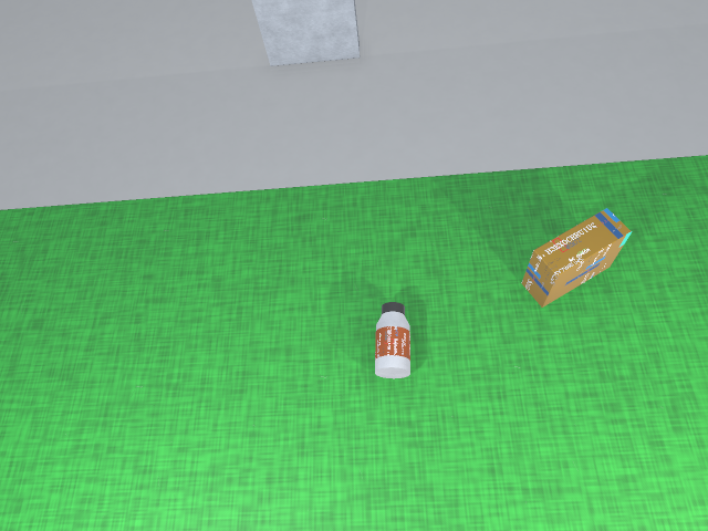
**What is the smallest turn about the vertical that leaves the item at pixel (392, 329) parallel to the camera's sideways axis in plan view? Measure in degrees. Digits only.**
88

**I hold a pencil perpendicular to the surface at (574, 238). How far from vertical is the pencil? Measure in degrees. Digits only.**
0

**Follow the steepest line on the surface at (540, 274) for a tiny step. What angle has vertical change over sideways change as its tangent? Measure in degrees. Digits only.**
90

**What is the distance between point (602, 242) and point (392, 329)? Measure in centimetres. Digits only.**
27

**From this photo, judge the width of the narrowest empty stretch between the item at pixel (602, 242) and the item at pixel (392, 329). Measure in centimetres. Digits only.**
16

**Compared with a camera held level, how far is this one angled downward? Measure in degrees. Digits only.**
60

